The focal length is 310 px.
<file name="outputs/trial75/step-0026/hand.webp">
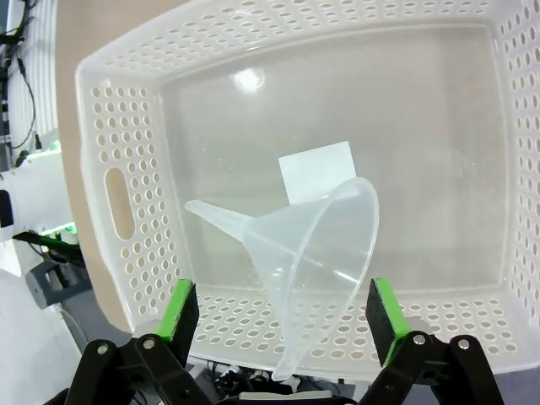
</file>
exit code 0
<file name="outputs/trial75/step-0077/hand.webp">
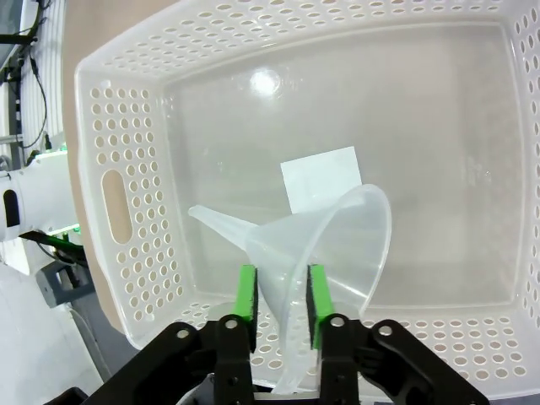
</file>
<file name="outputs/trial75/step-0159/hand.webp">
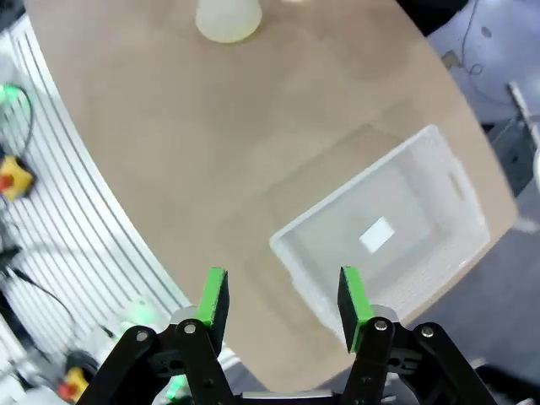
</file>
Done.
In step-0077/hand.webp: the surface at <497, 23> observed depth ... 12.5cm
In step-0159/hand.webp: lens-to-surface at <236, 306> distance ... 46.0cm
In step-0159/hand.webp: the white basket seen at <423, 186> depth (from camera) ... 46.4cm
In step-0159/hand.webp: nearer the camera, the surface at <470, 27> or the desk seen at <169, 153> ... The desk seen at <169, 153>
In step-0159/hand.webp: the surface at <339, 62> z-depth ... 44.8cm
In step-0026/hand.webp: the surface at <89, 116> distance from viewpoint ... 18.0cm
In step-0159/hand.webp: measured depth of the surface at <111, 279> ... 58.8cm
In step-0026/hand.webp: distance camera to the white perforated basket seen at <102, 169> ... 19.4cm
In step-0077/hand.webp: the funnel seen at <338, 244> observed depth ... 18.4cm
